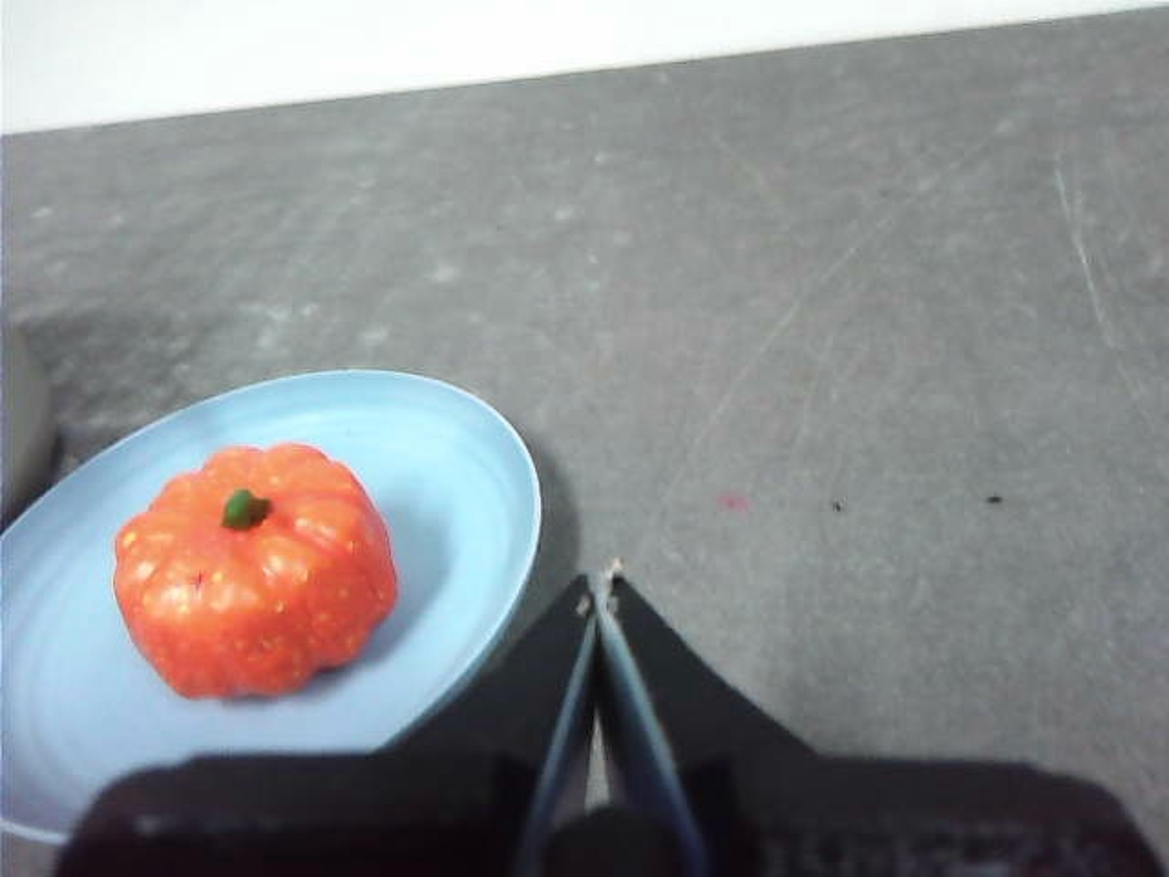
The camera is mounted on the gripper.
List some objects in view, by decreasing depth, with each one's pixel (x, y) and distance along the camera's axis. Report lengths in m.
light blue plate: [455, 485]; 0.322 m
orange toy pumpkin: [254, 570]; 0.229 m

